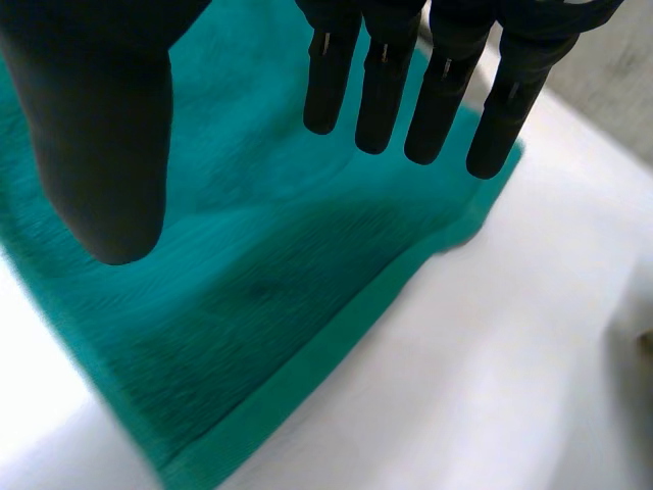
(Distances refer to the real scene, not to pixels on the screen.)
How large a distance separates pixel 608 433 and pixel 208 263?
241 millimetres

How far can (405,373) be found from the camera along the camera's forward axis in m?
0.202

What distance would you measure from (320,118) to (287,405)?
0.121 meters

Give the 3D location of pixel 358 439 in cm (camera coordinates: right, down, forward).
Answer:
(1.6, 8.7, 17.5)

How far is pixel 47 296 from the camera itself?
0.164 metres

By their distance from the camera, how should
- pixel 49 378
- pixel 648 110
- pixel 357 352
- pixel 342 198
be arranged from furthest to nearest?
pixel 648 110 → pixel 342 198 → pixel 357 352 → pixel 49 378

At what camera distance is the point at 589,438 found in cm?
21.9

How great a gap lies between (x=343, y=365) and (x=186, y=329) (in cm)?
7.4

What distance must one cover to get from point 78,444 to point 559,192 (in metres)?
0.398

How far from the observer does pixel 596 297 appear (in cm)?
29.5

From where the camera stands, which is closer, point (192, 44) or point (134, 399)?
point (134, 399)

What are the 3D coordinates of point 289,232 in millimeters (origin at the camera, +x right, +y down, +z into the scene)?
(-19, -5, 222)

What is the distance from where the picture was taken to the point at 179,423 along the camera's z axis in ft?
0.509

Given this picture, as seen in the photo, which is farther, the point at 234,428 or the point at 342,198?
the point at 342,198

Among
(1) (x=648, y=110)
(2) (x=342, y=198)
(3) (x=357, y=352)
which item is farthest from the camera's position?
(1) (x=648, y=110)

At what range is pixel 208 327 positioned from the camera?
180mm

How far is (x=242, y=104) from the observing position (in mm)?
261

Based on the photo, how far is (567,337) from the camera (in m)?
0.259

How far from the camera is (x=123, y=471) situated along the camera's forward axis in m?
0.141

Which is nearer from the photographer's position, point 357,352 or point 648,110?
point 357,352

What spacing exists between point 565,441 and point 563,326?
0.256 feet

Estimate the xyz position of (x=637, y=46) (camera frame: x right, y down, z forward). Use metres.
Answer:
(0.357, -0.222, 0.453)

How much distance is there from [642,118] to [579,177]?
0.171m
